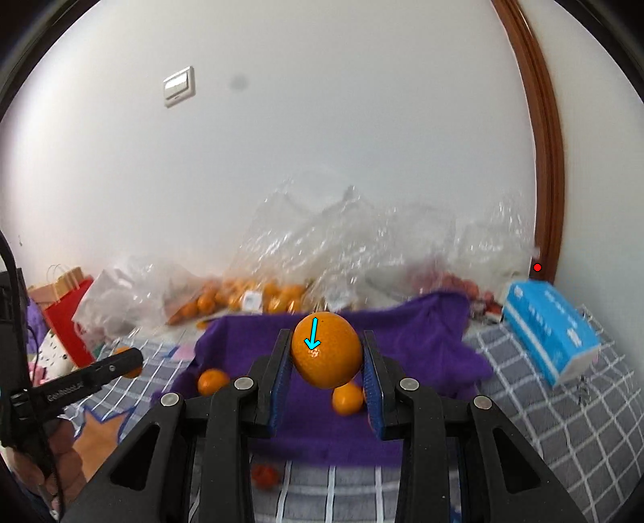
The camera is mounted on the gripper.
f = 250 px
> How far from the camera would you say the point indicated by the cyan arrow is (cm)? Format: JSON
{"value_cm": 9.8}
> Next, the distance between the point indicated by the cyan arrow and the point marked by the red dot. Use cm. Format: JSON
{"value_cm": 61.4}
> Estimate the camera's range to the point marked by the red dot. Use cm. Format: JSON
{"value_cm": 43.3}
